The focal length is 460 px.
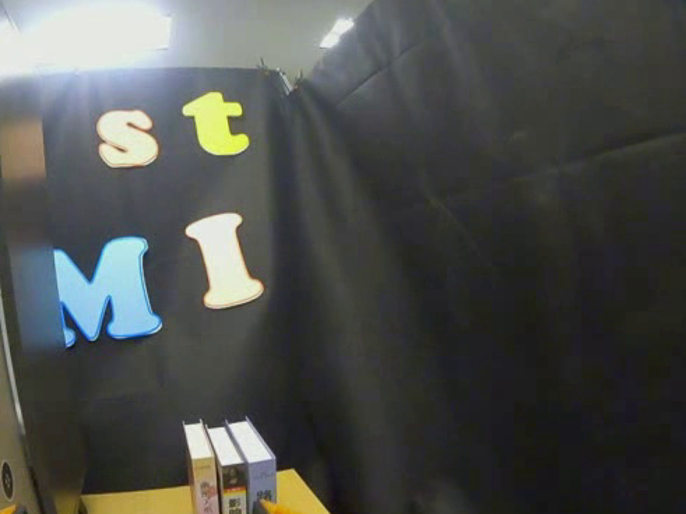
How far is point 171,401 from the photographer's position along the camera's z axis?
100.3 cm

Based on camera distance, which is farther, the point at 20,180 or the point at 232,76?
the point at 232,76

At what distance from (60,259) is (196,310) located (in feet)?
1.303

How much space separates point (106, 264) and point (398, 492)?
38.74 inches

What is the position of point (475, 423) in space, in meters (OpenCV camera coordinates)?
(0.291, 0.337, 0.803)

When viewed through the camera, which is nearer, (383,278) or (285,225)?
(383,278)

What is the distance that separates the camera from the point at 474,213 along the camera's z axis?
836mm

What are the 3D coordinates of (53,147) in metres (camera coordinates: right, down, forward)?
(-0.804, -0.401, 1.078)

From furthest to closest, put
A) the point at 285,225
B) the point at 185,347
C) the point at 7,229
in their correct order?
the point at 285,225, the point at 185,347, the point at 7,229

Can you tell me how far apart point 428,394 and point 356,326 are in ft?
0.986

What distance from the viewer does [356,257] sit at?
116.7 cm

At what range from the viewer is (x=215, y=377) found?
1.077m

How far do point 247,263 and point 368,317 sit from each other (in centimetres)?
38.0

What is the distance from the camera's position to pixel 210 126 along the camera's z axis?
1.343 metres

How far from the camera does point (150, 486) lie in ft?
2.973

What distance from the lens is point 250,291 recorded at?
119.8cm

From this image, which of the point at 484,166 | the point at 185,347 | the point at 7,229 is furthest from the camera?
the point at 185,347

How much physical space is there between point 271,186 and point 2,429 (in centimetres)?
114.3

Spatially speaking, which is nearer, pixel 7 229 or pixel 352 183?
pixel 7 229

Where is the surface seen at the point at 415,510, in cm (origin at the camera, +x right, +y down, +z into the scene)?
(23.1, 60.8, 86.6)

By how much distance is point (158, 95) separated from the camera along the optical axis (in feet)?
4.288

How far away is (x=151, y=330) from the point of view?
3.409ft

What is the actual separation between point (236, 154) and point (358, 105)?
0.440 metres
